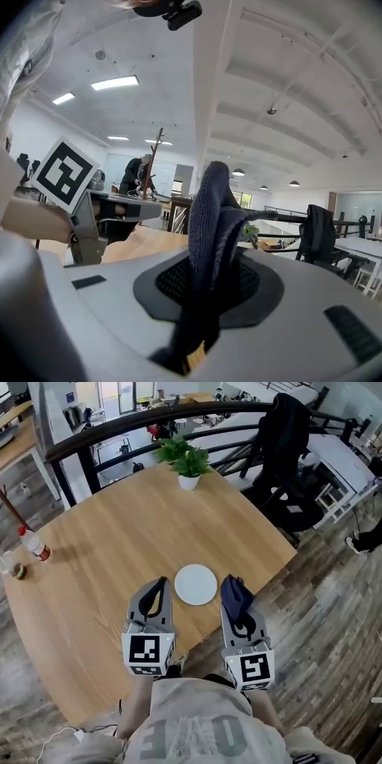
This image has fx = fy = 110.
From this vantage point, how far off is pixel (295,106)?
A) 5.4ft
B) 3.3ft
A
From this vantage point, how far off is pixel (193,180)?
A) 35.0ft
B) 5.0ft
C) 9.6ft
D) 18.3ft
D
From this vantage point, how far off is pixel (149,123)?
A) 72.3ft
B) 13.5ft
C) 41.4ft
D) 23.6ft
B
